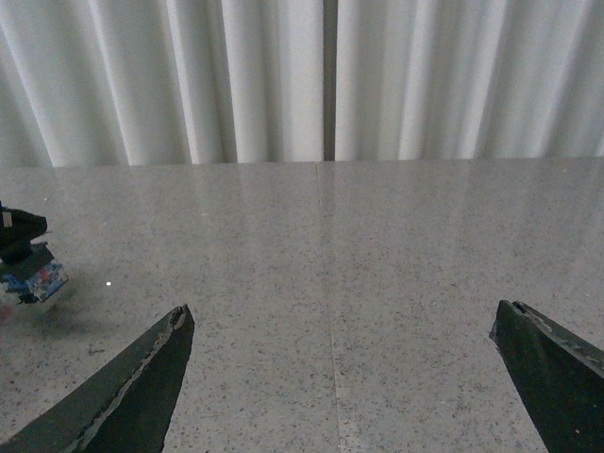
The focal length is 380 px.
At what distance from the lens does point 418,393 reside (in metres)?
0.269

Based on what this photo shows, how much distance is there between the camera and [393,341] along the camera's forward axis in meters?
0.312

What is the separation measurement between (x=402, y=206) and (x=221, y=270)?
0.889 feet

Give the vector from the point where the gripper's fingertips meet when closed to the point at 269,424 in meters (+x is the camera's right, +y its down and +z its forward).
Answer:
(-0.030, 0.107, 0.149)

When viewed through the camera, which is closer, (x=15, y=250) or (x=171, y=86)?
(x=15, y=250)

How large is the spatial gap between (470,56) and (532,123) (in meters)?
0.177

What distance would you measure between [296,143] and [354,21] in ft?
0.735

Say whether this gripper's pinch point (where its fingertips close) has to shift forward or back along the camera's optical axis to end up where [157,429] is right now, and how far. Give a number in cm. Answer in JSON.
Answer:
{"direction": "back", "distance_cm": 1.9}

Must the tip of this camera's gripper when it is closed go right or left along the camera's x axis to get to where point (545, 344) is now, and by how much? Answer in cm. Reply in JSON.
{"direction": "right", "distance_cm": 4.5}

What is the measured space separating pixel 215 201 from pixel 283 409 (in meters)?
0.353

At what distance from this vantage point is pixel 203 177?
625 mm

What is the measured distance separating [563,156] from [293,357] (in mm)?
703

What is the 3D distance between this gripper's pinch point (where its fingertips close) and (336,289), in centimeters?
27.5

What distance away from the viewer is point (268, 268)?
40.3 centimetres

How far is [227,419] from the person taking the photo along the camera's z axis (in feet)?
0.830

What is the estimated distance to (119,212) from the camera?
51.9cm

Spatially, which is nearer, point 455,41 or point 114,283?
point 114,283

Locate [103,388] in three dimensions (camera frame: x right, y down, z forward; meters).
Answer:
(-0.036, 0.029, 0.068)

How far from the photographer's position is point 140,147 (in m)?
0.698

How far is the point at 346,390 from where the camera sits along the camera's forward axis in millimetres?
272

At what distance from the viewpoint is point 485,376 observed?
280 millimetres

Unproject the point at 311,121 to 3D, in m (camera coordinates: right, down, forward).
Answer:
(0.017, -0.194, 0.664)

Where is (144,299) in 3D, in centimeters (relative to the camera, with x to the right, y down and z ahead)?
(-15.1, 6.6, 36.0)

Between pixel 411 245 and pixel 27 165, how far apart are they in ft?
2.399

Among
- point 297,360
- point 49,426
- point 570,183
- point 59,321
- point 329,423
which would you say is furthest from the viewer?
point 570,183

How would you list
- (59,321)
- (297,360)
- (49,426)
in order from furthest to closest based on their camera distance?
(59,321) → (297,360) → (49,426)

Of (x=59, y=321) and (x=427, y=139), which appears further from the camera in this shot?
(x=427, y=139)
